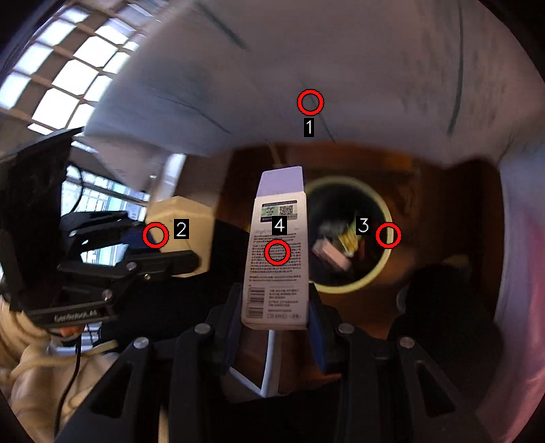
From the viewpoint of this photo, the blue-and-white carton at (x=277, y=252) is 11.7 cm away.
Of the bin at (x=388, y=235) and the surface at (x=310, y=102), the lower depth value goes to the surface at (x=310, y=102).
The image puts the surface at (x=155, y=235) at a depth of 12.6 cm.
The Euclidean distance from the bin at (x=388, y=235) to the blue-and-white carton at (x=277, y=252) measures 31.3 cm.
